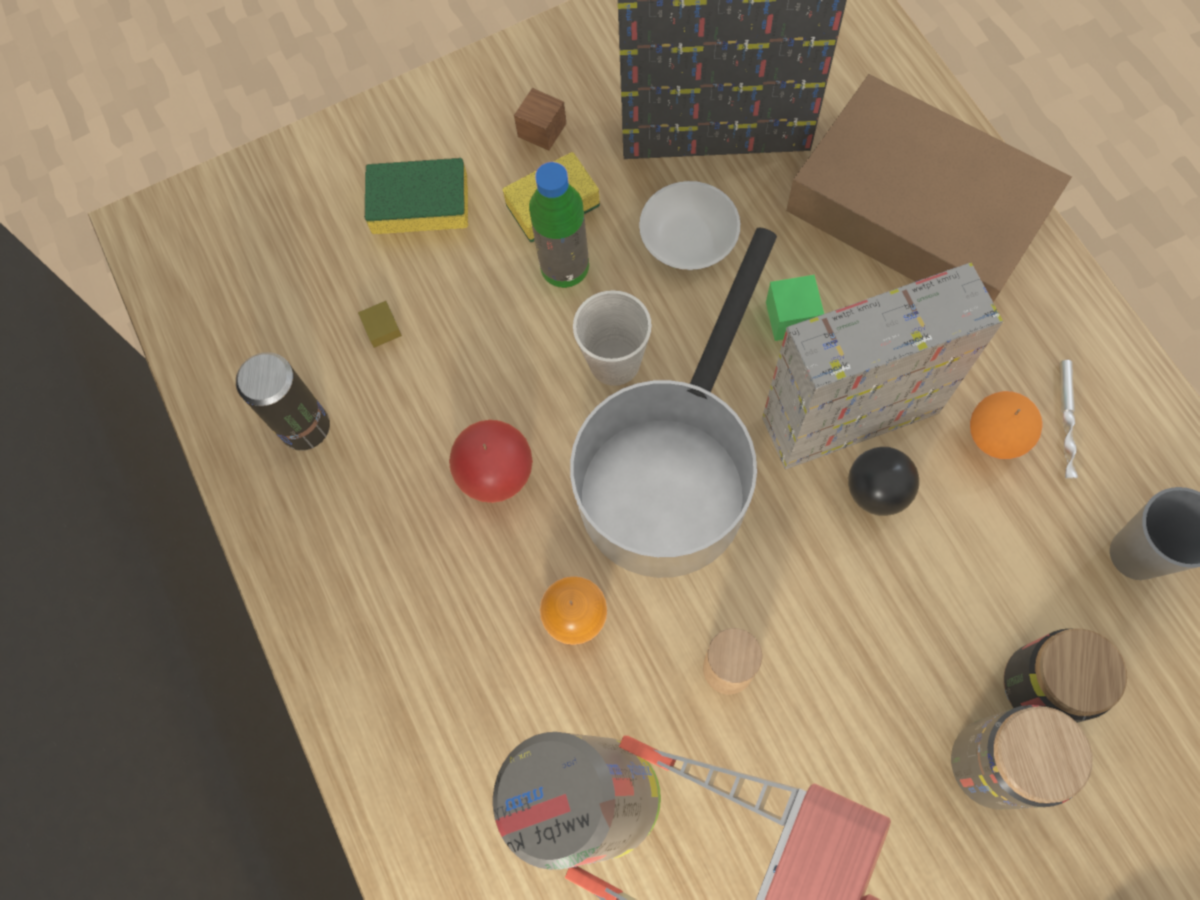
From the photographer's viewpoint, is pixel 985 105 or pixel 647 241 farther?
pixel 985 105

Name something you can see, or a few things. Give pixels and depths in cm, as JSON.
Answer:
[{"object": "bottle", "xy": [559, 227], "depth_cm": 105.1}, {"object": "cup", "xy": [1165, 531], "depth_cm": 102.7}]

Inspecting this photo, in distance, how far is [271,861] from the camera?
104.5 centimetres

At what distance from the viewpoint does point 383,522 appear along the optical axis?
1088mm

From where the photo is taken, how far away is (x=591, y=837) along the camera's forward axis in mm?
664

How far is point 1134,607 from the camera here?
102.9 cm

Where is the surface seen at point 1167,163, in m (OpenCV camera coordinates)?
(1.044, -0.527, 2.008)

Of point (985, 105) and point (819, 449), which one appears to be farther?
point (985, 105)

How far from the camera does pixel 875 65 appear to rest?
1.241m

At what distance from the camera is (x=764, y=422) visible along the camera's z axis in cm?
110.3

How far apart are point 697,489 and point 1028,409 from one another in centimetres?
32.3

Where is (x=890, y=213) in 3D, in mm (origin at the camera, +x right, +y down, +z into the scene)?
(295, -240, 1108)

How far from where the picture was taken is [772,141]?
1189 millimetres

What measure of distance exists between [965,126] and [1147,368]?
31.0 centimetres

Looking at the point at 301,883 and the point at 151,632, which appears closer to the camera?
the point at 151,632

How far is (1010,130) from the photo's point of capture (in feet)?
6.708

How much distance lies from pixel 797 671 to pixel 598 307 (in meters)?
0.399

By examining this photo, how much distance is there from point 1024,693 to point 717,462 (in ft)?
1.150
